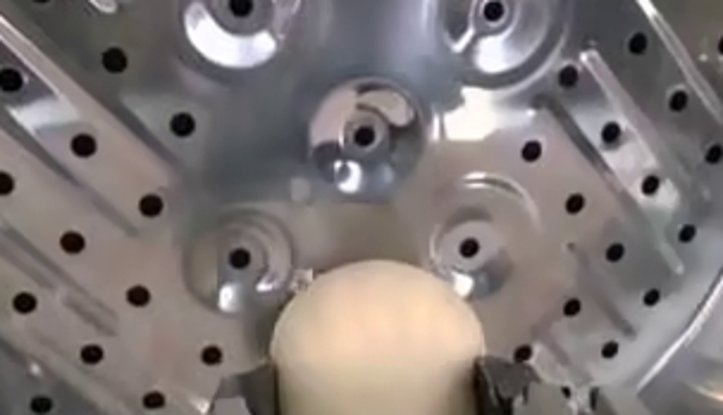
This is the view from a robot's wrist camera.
depth to point [60, 180]: 21.3cm
distance from point [84, 394] to point [368, 189]: 10.6cm
point [130, 134] camera range: 21.3cm
point [368, 189] range from camera: 23.3cm
distance camera to point [127, 108]: 21.1cm
point [258, 160] observed depth: 22.3cm
range to point [292, 139]: 22.3cm
